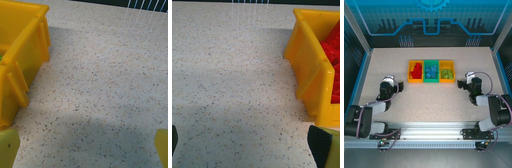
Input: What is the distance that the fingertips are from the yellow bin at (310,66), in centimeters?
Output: The yellow bin at (310,66) lies roughly 14.0 centimeters from the fingertips.
